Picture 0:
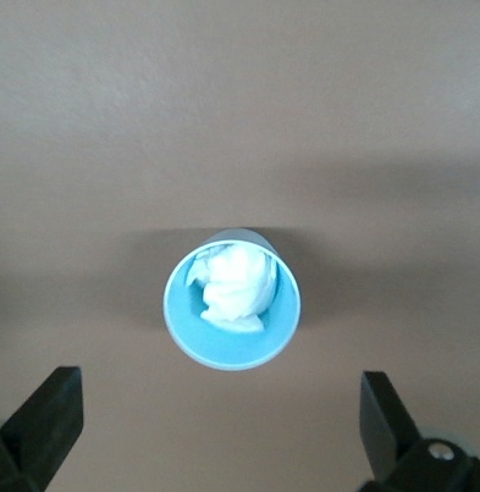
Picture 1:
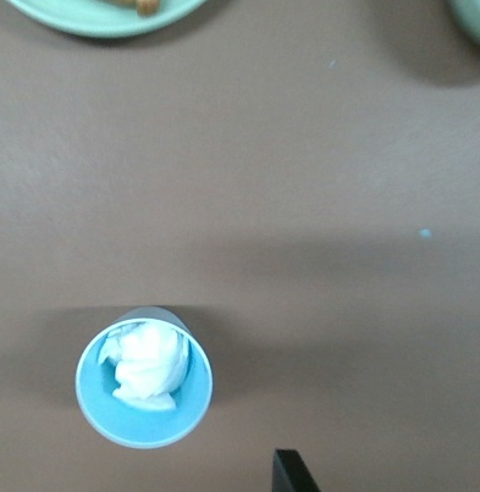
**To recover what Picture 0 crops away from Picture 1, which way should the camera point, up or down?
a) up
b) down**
a

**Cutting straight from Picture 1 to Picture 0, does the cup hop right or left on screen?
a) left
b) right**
b

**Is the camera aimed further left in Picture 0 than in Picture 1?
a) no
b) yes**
b

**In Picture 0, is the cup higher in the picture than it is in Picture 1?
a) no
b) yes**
b

